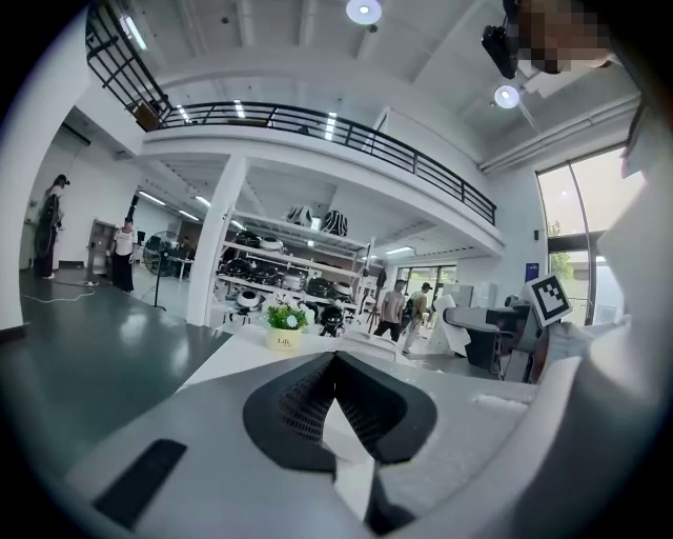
**Question:** Is pixel column 199, row 253 out past 1 meter from the camera?
**Answer:** Yes.

**Question:** how far away is pixel column 196, row 184 from the camera in this shot
**Answer:** That's 3.0 meters.

**Question:** Out of pixel column 218, row 167 and pixel column 291, row 136, which one is the farther away?
**Answer:** Pixel column 218, row 167, I'd say.

**Question:** Is pixel column 210, row 172 nearer to the camera than pixel column 272, row 247, or the other way round?
**Answer:** The nearer one is pixel column 272, row 247.

**Question:** depth from camera for pixel column 230, row 195
**Answer:** The depth is 1.7 meters.

**Question:** What distance separates pixel column 196, row 184 from pixel column 230, row 195?
**Answer:** Somewhere around 2.8 meters.

**Question:** I'm wondering how far pixel column 210, row 172 is from pixel column 218, row 167.
**Answer:** That's roughly 0.3 meters.

